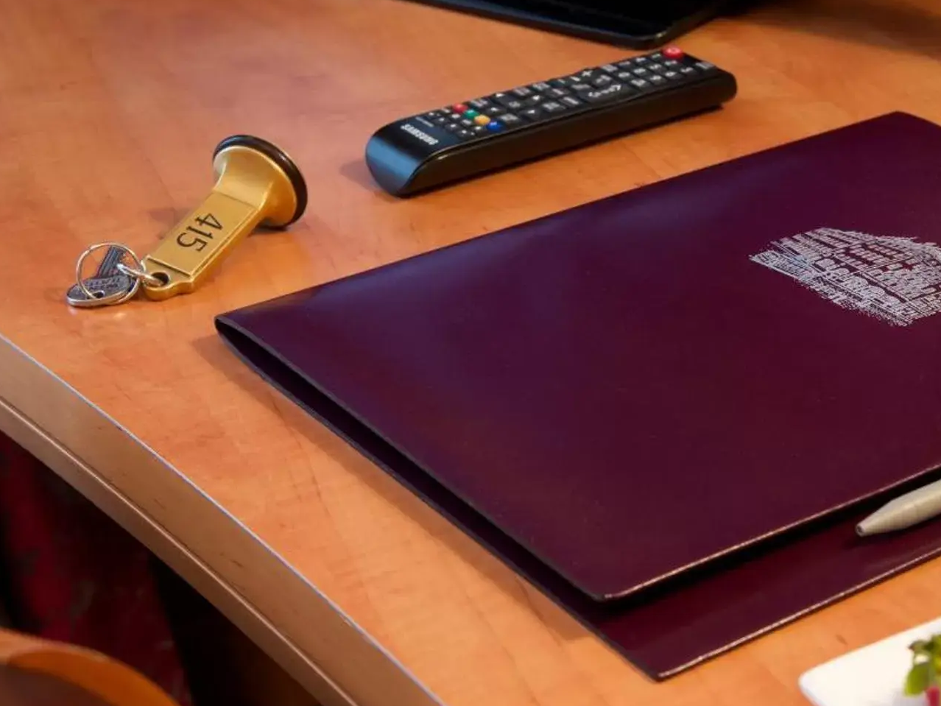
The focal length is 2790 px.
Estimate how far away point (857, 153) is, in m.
1.118
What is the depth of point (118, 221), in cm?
107.1
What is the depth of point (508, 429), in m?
0.915
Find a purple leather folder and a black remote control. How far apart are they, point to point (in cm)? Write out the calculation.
Purple leather folder: at (767, 369), depth ≈ 94.8 cm
Black remote control: at (543, 121), depth ≈ 112.8 cm
Offset across the image ≈ 12.8 cm
Depth offset = 112.8 − 94.8 = 18.0 cm
Distance = √(offset across the image² + depth offset²) = √(12.8² + 18.0²) = 22.1 cm
